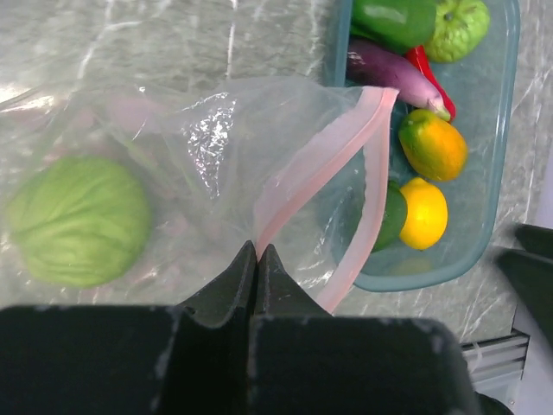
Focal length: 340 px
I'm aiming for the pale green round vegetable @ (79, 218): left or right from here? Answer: left
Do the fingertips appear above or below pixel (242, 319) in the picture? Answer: above
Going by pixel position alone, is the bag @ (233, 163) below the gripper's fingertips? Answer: no
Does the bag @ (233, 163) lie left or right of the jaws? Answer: left
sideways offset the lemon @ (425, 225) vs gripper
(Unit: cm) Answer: 18.8 cm right
